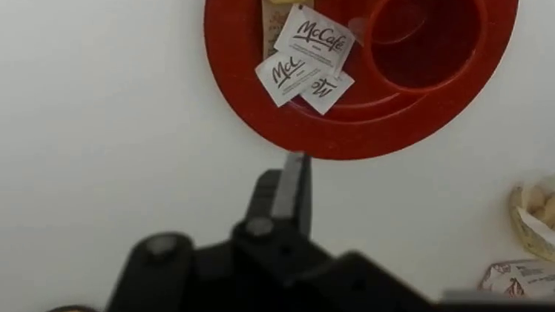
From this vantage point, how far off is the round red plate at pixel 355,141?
50.4cm
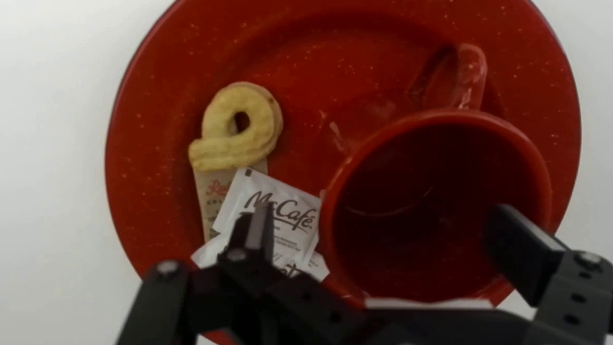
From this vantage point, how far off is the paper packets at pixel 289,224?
22.9cm
